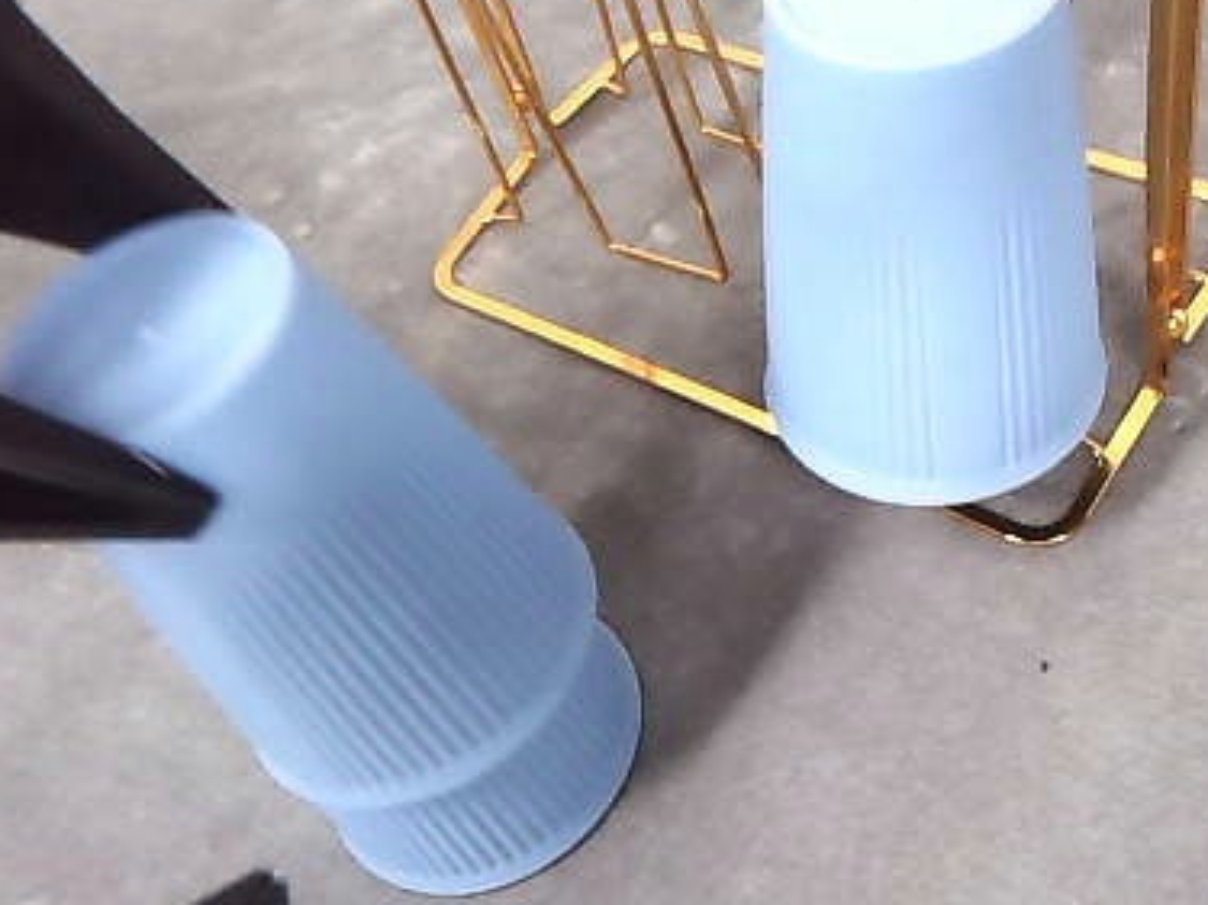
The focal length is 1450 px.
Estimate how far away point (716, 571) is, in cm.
38.2
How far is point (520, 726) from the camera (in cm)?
31.3
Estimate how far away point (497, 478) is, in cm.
29.8
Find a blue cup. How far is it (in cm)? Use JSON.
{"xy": [384, 603], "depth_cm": 27.3}
